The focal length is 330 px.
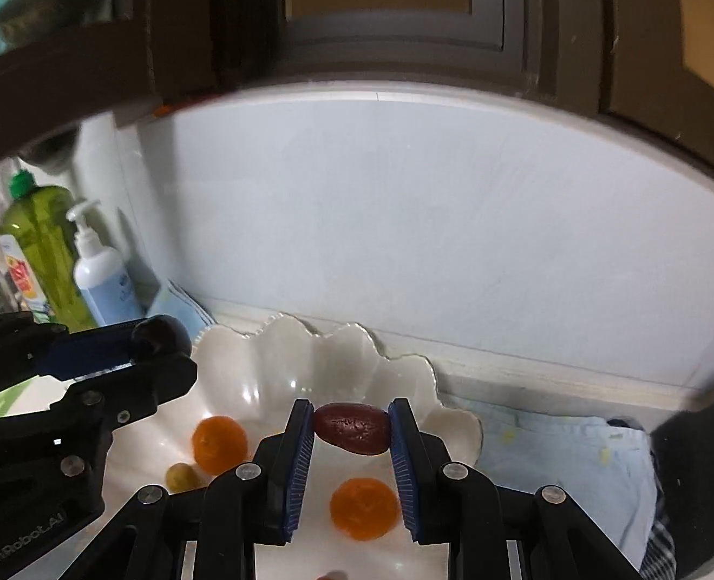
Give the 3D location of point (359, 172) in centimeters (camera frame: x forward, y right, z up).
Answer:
(20.5, 0.2, 7.6)

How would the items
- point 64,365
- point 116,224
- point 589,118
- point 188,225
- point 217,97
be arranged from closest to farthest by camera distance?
1. point 64,365
2. point 589,118
3. point 217,97
4. point 188,225
5. point 116,224

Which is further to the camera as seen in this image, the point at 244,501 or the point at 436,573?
the point at 436,573

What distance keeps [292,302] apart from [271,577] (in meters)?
0.223

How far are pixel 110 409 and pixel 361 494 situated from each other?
15.7 cm

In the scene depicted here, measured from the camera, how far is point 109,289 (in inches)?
10.62

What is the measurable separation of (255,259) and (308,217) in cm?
6.7

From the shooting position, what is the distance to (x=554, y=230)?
0.612 ft

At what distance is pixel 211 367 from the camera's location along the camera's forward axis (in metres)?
0.259

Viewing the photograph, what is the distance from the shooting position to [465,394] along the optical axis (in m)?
0.269

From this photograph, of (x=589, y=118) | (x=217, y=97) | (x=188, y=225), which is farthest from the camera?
(x=188, y=225)

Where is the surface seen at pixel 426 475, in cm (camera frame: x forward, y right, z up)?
(7.3, 1.8, -4.6)

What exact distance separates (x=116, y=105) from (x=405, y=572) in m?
0.364

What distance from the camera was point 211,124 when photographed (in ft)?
0.684

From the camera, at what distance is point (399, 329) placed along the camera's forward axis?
0.272m

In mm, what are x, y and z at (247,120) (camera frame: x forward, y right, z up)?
(202, -75, 119)

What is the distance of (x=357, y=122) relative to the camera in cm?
18.6

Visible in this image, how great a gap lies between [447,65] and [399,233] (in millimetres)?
188

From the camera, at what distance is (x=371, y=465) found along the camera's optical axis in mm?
224

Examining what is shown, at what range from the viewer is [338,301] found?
273 mm

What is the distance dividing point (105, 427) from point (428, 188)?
0.663 ft

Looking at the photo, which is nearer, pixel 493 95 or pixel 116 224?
pixel 493 95

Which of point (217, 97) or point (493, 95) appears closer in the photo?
point (493, 95)
